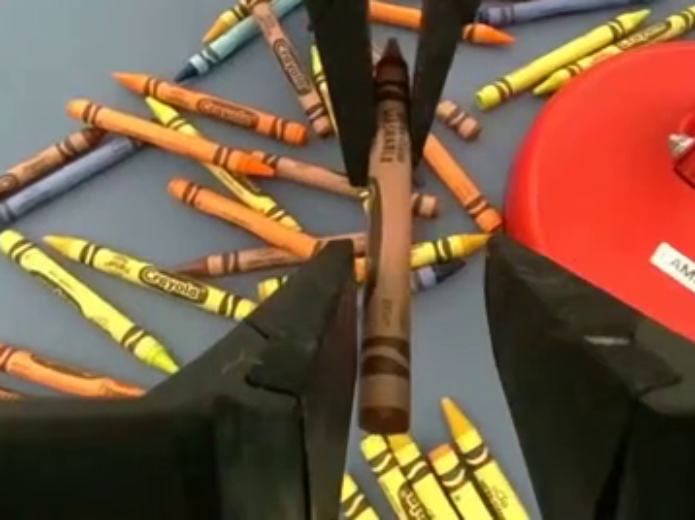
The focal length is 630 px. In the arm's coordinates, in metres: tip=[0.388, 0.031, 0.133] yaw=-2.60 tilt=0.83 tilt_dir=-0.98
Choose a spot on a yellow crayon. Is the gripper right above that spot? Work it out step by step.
Yellow crayon: at (136, 342)
Spot straight below the gripper: (422, 280)
Gap right in the image ≈ -0.100 m
Gap up in the image ≈ 0.015 m (measured in the arm's xy plane; from this camera angle, the point appears below the landing spot)
Image right, in the arm's axes = (cos(yaw), sin(yaw)) = (cos(-2.60), sin(-2.60)) = (-0.857, -0.516)
Image up, in the arm's axes = (-sin(yaw), cos(yaw)) = (0.516, -0.857)
Move = gap right × image right + gap up × image up = -0.100 × (-0.857, -0.516) + 0.015 × (0.516, -0.857) = (0.093, 0.039) m
Target = tip + move = (0.388, 0.031) + (0.093, 0.039) = (0.481, 0.070) m
Distance to move = √(0.093² + 0.039²) = 0.101 m
Lined up (within 0.02 m)? 0.101 ≥ 0.02, so no
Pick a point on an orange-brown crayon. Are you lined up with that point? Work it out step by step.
Orange-brown crayon: at (107, 119)
Spot straight below the gripper: (422, 280)
Gap right in the image ≈ -0.122 m
Gap up in the image ≈ 0.102 m
Image right, in the arm's axes = (cos(yaw), sin(yaw)) = (cos(-2.60), sin(-2.60)) = (-0.857, -0.516)
Image up, in the arm's axes = (-sin(yaw), cos(yaw)) = (0.516, -0.857)
Move = gap right × image right + gap up × image up = -0.122 × (-0.857, -0.516) + 0.102 × (0.516, -0.857) = (0.157, -0.024) m
Target = tip + move = (0.388, 0.031) + (0.157, -0.024) = (0.545, 0.007) m
Distance to move = √(0.157² + (-0.024)²) = 0.159 m
Lined up (within 0.02 m)? 0.159 ≥ 0.02, so no
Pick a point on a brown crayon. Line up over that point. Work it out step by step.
Brown crayon: at (68, 150)
Spot straight below the gripper: (422, 280)
Gap right in the image ≈ -0.140 m
Gap up in the image ≈ 0.093 m
Image right, in the arm's axes = (cos(yaw), sin(yaw)) = (cos(-2.60), sin(-2.60)) = (-0.857, -0.516)
Image up, in the arm's axes = (-sin(yaw), cos(yaw)) = (0.516, -0.857)
Move = gap right × image right + gap up × image up = -0.140 × (-0.857, -0.516) + 0.093 × (0.516, -0.857) = (0.168, -0.007) m
Target = tip + move = (0.388, 0.031) + (0.168, -0.007) = (0.556, 0.024) m
Distance to move = √(0.168² + (-0.007)²) = 0.168 m
Lined up already (within 0.02 m)? 0.168 ≥ 0.02, so no
